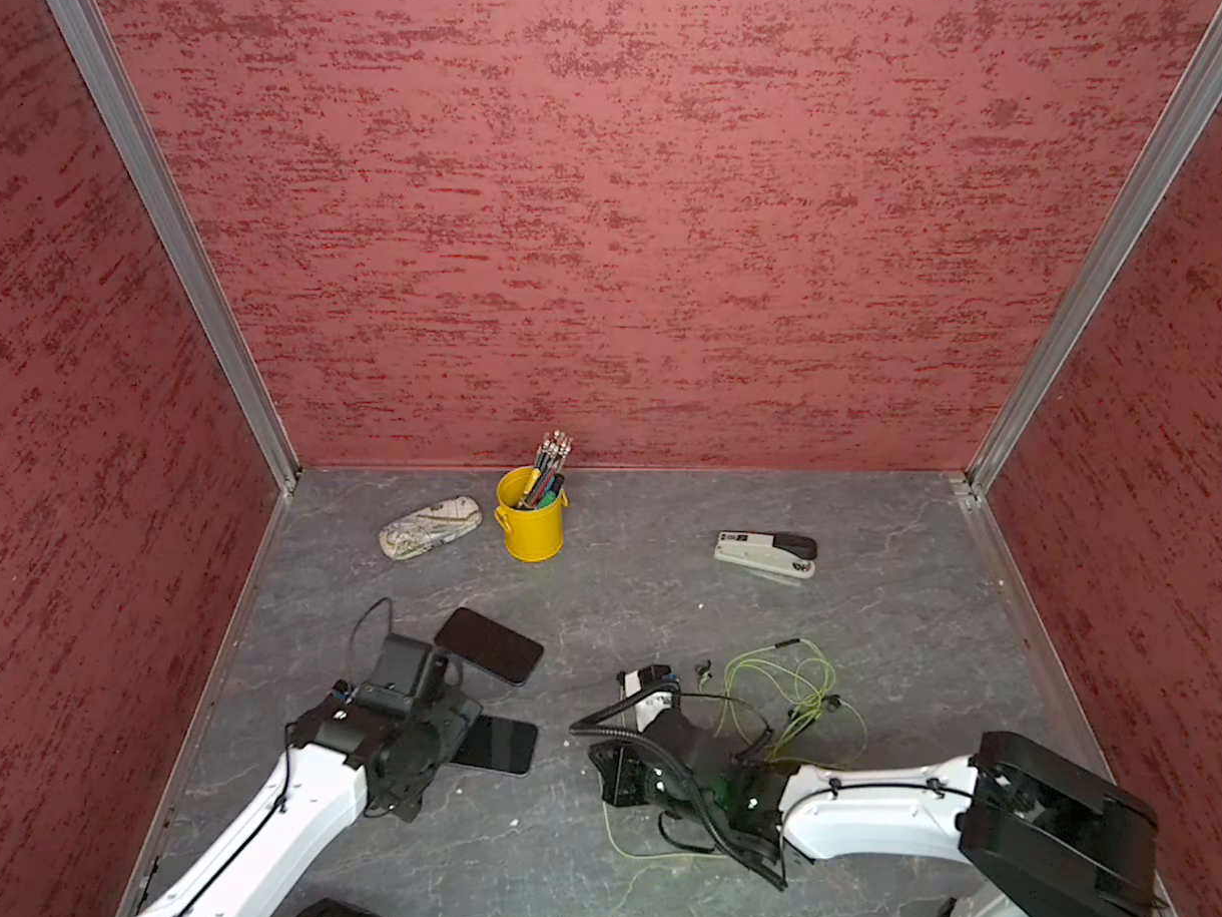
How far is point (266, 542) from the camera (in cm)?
120.4
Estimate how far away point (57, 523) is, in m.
0.748
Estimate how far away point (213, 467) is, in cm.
104.9
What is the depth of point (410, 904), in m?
0.812
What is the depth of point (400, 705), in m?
0.644
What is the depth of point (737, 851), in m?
0.641
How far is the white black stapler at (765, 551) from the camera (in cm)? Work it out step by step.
True size ≈ 14.9 cm
Edges: (715, 541), (815, 561)
Apparent size = √((815 - 715)² + (561 - 541)²) = 102 px
Focal length ≈ 730 px
Depth = focal length · true size / apparent size = 730 · 14.9 / 102 = 106.6 cm
